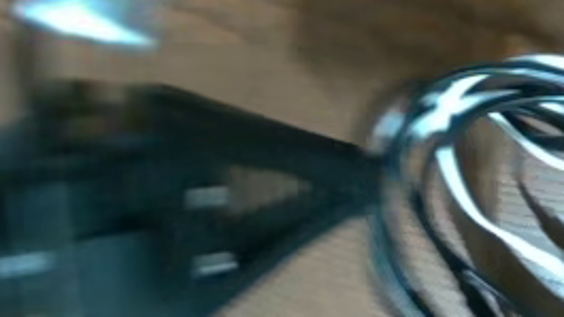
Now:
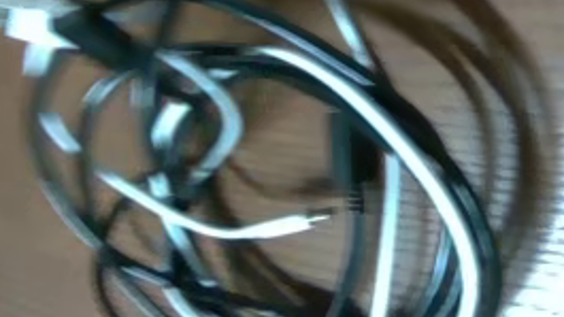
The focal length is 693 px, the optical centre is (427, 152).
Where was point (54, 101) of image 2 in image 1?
hidden
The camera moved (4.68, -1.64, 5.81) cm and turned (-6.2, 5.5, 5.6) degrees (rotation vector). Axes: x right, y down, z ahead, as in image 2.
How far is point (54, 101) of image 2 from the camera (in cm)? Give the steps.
Same point in image 1: hidden, so can't triangulate
Depth ≈ 26.7 cm
